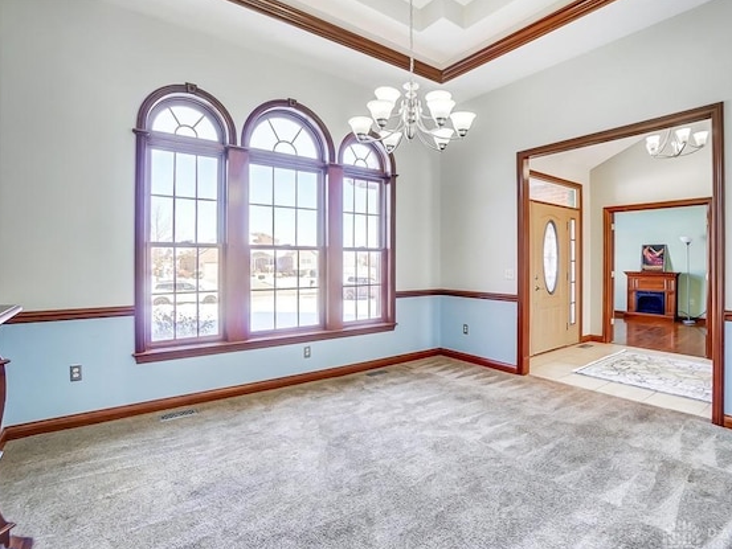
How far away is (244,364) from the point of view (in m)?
4.03

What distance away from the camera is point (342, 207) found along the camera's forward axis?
15.5 ft

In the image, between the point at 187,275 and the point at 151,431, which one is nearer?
the point at 151,431

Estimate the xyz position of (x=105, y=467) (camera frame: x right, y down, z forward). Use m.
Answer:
(-1.67, 1.24, 2.65)

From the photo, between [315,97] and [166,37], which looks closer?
[166,37]

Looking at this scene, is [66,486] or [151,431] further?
[151,431]

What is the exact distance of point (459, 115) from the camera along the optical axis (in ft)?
9.59

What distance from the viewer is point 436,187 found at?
5576 millimetres

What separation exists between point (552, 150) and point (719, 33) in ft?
5.11

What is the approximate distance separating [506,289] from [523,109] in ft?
6.90

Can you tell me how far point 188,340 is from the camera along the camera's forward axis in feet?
12.6

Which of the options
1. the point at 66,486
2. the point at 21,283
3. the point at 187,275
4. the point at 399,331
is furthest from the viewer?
the point at 399,331

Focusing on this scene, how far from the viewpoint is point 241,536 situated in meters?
1.95

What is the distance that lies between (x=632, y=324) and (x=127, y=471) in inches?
362

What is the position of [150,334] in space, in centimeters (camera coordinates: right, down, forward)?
(-191, 53, 365)

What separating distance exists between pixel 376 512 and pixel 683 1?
442 centimetres

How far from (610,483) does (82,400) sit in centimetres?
388

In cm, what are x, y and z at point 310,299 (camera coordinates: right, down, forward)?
(-62, 29, 458)

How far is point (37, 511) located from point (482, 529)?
2.32 m

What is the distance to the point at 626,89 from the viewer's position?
3.64m

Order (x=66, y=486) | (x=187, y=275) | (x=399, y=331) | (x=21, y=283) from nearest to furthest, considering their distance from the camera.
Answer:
1. (x=66, y=486)
2. (x=21, y=283)
3. (x=187, y=275)
4. (x=399, y=331)

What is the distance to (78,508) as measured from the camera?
2212mm

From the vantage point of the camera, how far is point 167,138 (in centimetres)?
363
